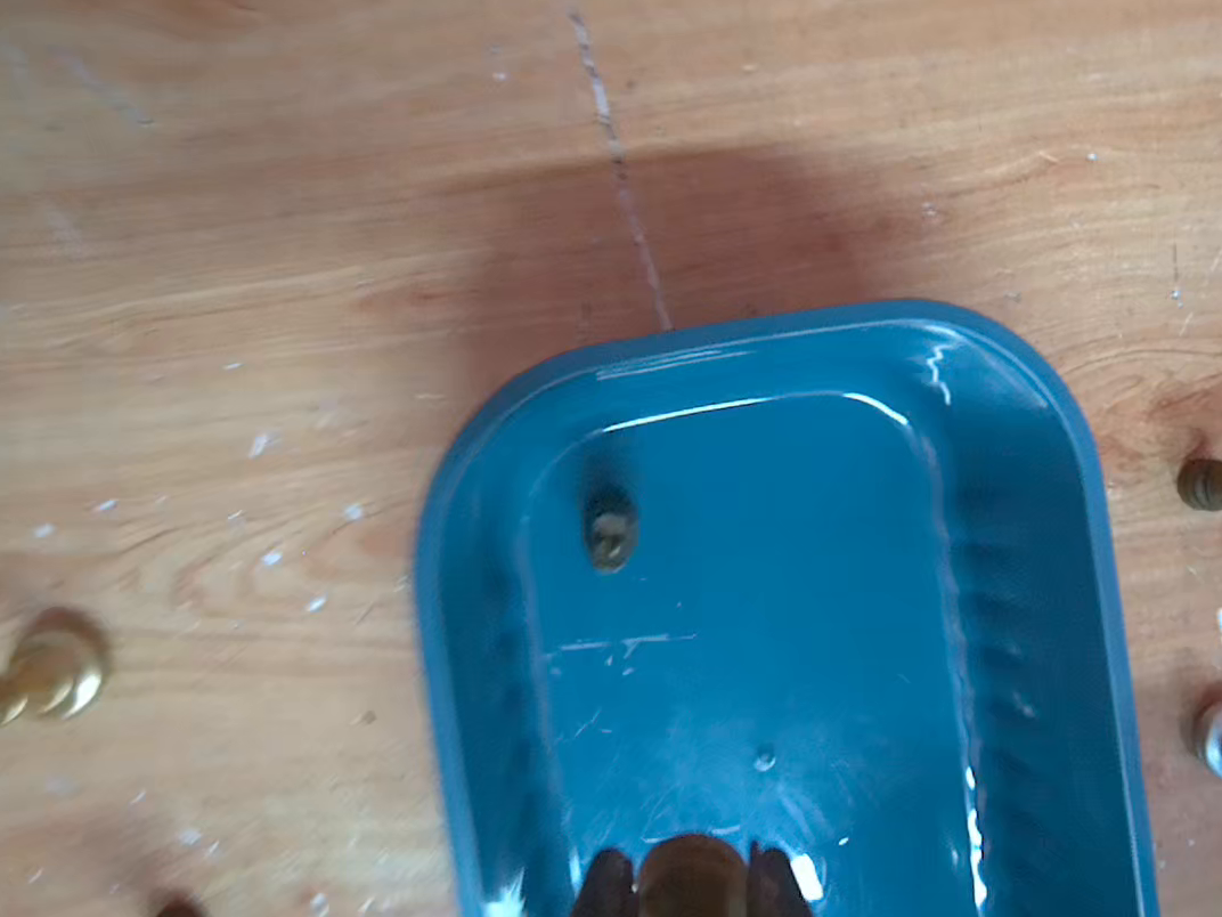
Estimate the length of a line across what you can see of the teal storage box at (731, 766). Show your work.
Real span ≈ 16.6 cm
Edge pixels: (444, 801), (1135, 717)
Span in pixels = √((1135 − 444)² + (801 − 717)²) = 696 px
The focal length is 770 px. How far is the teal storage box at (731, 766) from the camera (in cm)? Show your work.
Distance = focal length × real span ÷ span in pixels = 770 × 16.6 ÷ 696 = 18.4 cm
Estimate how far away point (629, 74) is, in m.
0.231
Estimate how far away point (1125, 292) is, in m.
0.249
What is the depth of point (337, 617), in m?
0.230
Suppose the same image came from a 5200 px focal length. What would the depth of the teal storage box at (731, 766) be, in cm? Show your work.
Distance = focal length × real span ÷ span in pixels = 5200 × 16.6 ÷ 696 = 124.0 cm
